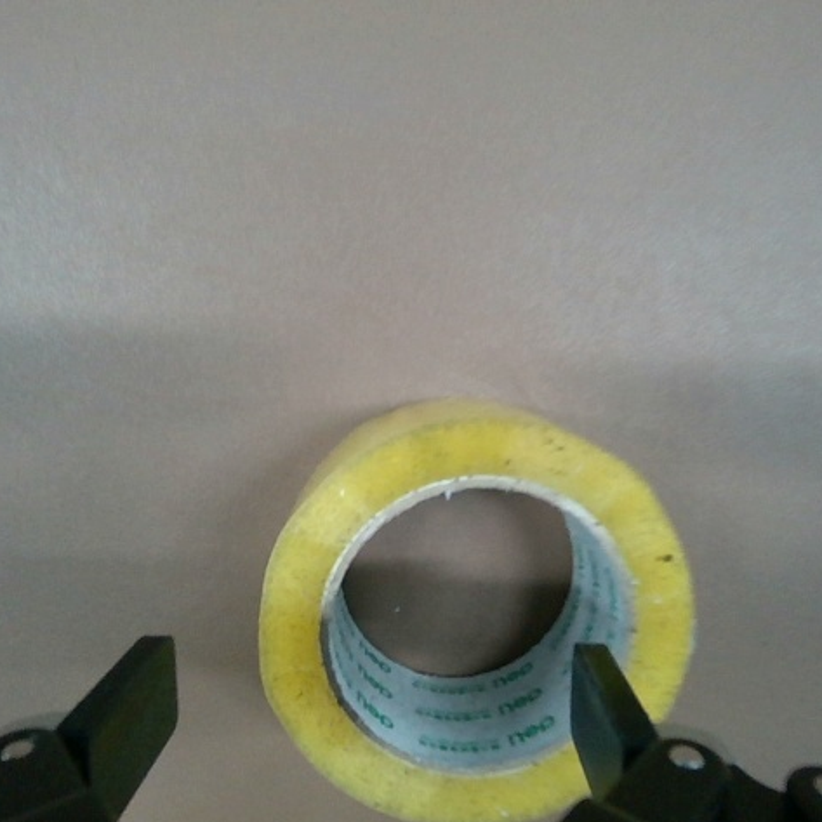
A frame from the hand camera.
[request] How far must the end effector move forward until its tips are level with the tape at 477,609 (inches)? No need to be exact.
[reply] 2 inches.
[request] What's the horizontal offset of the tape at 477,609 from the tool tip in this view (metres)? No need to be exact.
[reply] Right by 0.03 metres.
